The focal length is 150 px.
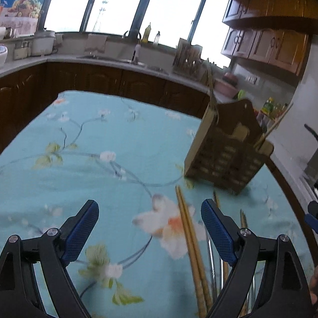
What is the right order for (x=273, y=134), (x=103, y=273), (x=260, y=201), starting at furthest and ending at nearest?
(x=273, y=134) → (x=260, y=201) → (x=103, y=273)

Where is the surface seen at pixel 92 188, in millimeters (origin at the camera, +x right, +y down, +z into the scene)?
(-99, 44, 212)

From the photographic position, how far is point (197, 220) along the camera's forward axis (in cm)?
22.9

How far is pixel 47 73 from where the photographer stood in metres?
0.916

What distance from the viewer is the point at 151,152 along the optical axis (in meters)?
0.330

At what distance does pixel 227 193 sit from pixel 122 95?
1.131m

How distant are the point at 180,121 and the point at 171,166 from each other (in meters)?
0.248

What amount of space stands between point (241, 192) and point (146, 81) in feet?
3.558

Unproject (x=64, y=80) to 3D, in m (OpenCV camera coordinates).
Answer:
(-0.779, -0.668, 0.993)

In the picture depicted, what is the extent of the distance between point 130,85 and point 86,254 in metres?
1.210

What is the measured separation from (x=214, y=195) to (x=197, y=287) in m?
0.181

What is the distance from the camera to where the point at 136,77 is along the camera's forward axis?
1078 millimetres

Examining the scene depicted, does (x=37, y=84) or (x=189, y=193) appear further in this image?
(x=37, y=84)

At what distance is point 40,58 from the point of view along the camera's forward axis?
2.863 ft

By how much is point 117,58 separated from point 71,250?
179.9 centimetres

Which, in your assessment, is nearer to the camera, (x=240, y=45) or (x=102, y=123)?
(x=102, y=123)

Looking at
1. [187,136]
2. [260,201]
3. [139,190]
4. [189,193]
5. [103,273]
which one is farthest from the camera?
[187,136]

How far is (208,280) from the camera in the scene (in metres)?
0.152

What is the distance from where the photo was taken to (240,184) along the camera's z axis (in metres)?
0.296

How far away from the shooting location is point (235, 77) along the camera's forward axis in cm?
141.1

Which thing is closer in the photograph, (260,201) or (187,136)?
(260,201)

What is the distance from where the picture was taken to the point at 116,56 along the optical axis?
4.477 feet

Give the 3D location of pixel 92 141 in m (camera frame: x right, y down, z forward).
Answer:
(-0.135, -0.037, 0.294)
